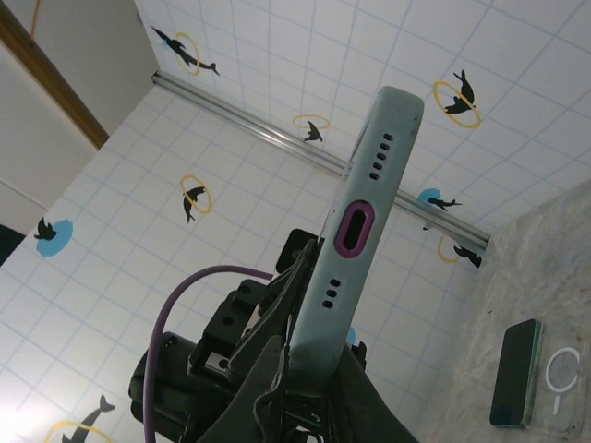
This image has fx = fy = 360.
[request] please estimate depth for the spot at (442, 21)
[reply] Approximately 0.490 metres
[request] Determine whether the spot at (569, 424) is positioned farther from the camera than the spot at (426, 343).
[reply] No
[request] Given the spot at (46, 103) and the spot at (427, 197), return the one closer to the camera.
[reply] The spot at (427, 197)
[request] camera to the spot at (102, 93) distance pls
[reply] Approximately 2.143 metres
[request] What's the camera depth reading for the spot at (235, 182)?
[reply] Approximately 0.905 metres
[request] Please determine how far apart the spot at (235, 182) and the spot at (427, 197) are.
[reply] Approximately 0.469 metres
